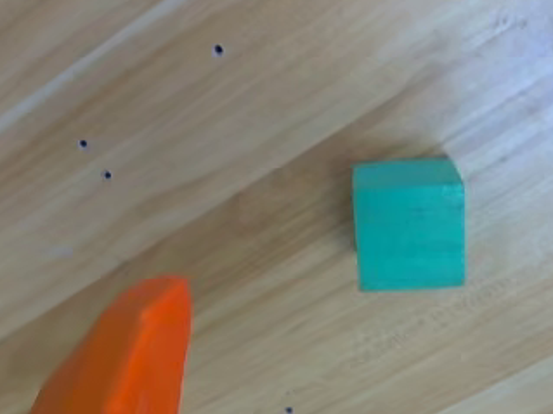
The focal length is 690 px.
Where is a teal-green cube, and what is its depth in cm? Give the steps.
Pixel: (409, 222)
Endpoints: (353, 227), (462, 222)
Size in the image = √((462 - 353)² + (227 - 222)²) = 109 px
True size ≈ 4.0 cm
Depth = focal length × true size / size in the image = 690 × 4.0 / 109 = 25.3 cm
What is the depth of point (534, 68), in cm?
26.8
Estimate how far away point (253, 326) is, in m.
0.31
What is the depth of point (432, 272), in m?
0.26
